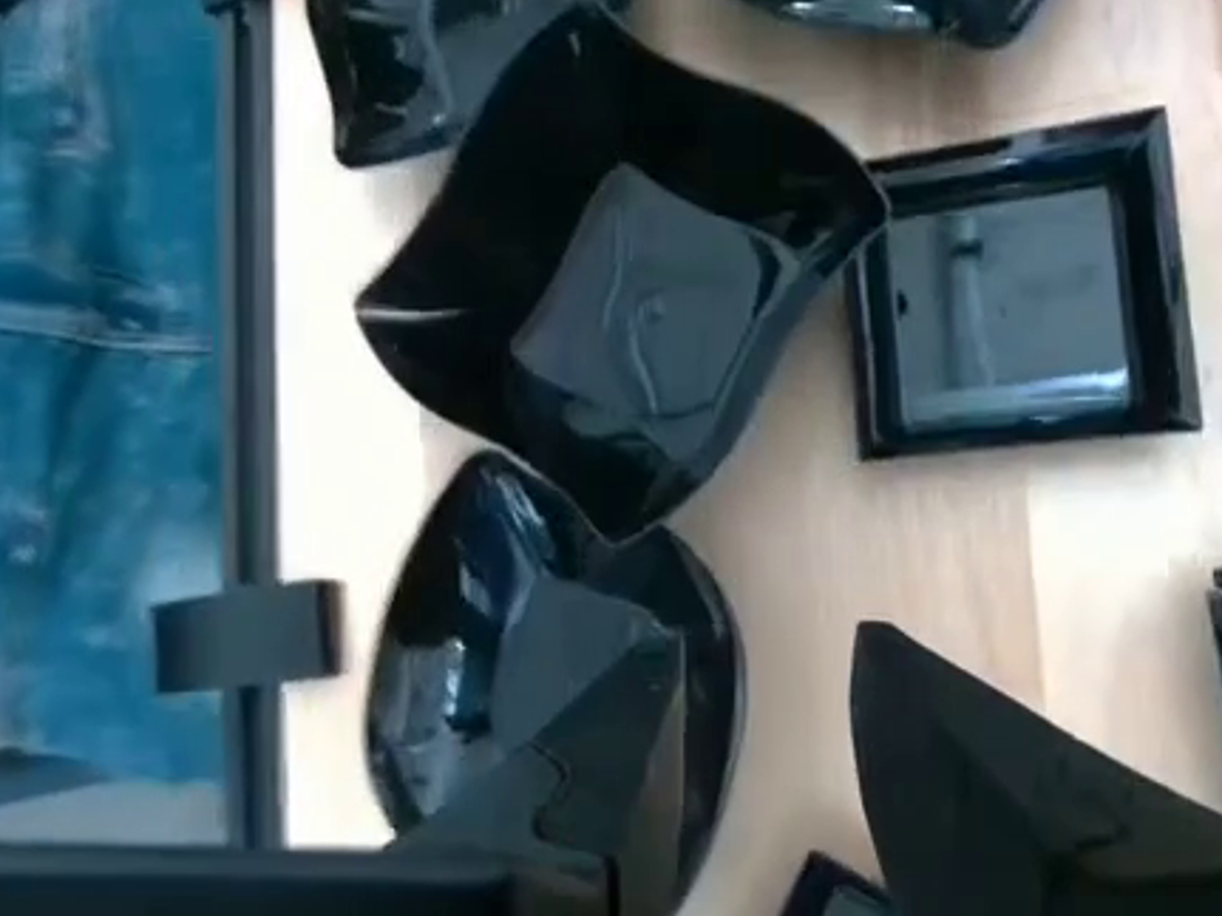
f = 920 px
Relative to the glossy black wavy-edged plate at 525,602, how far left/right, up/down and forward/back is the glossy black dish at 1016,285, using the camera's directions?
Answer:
Right 105 millimeters, then up 68 millimeters, then back 20 millimeters
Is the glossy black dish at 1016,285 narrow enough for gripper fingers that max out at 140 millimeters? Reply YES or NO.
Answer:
YES
